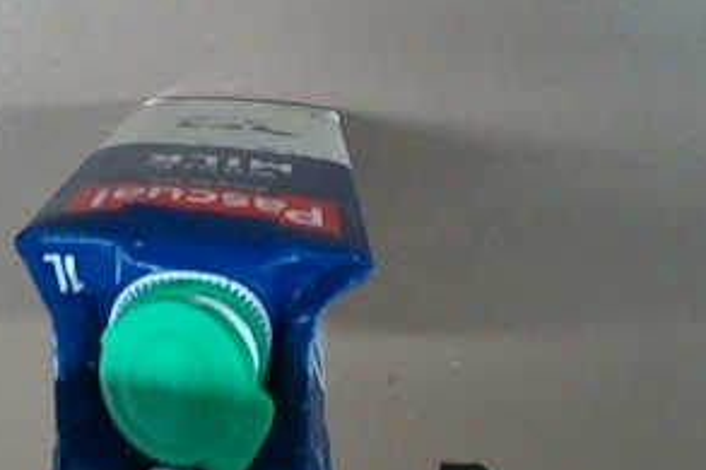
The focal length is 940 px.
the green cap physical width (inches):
1.3
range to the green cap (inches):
6.6
